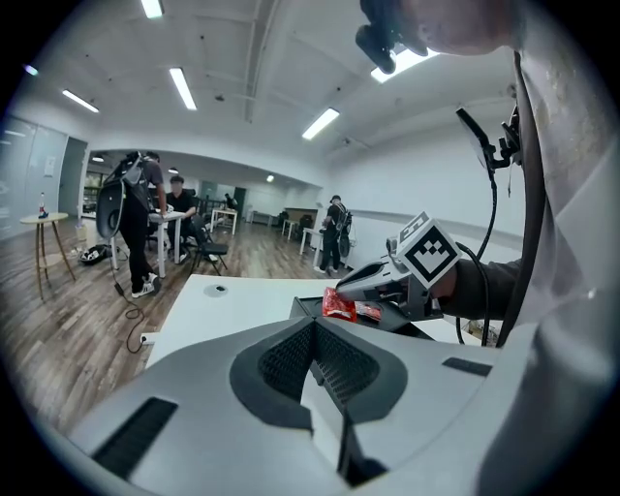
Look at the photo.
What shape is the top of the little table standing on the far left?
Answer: The top of the little table is round.
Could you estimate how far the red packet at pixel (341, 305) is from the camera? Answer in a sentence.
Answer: It's about 0.7 feet away.
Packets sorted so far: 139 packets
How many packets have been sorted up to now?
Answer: So far, 139 packets have been sorted.
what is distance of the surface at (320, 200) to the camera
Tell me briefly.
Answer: About 15.6 feet.
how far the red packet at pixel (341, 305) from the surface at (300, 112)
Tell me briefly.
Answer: Estimated: 12.7 feet.
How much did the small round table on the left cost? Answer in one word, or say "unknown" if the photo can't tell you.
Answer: Unknown
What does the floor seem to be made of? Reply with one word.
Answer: Wood
